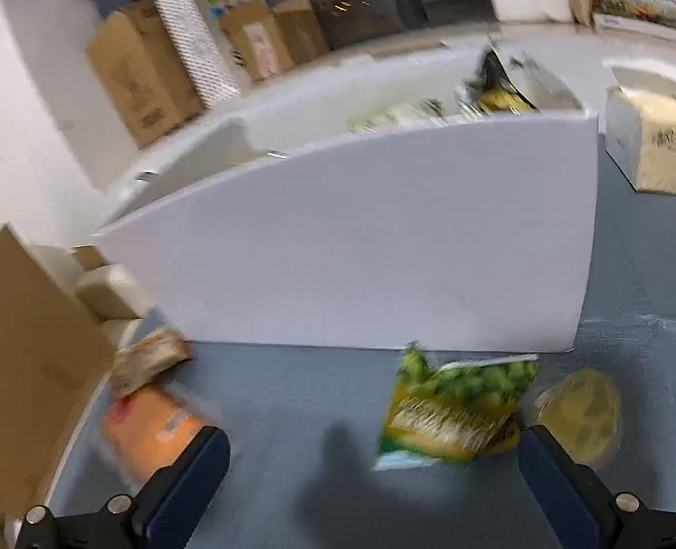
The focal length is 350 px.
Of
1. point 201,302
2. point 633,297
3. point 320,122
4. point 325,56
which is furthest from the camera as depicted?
point 325,56

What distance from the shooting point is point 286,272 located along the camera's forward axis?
162 mm

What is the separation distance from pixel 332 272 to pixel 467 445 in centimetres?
9.1

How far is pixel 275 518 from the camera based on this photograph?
0.441ft

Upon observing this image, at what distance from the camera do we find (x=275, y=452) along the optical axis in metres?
0.163

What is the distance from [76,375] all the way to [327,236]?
898 mm

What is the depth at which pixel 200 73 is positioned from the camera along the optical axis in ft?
2.306

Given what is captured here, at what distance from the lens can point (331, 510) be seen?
0.130m

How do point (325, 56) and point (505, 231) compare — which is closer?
point (505, 231)

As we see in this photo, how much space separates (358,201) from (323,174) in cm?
1.6

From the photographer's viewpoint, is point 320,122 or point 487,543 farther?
point 320,122

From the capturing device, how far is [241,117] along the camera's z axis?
334 mm

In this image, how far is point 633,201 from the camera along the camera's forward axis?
202 mm

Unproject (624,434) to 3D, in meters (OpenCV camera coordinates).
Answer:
(0.125, 0.065, 0.100)

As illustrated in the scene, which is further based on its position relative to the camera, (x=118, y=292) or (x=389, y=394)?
(x=118, y=292)

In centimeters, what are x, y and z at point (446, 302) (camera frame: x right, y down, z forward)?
(4.6, 1.1, 14.3)

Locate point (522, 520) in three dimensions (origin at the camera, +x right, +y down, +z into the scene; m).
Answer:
(0.072, 0.094, 0.096)

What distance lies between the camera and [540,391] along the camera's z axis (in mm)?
134

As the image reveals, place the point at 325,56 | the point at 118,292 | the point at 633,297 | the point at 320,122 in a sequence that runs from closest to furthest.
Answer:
the point at 633,297, the point at 320,122, the point at 325,56, the point at 118,292

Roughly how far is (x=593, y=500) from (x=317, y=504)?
0.122m

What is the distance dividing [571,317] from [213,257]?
0.171 m

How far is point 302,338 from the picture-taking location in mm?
200

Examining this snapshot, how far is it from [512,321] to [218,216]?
0.451 ft
